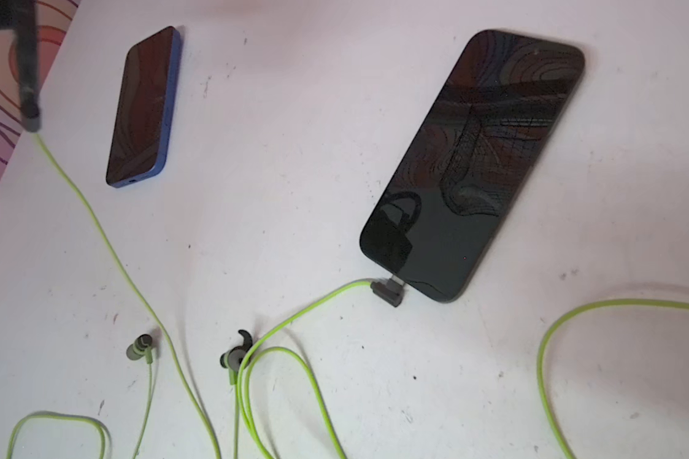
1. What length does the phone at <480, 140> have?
15.2 cm
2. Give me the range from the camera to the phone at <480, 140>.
23.6 cm
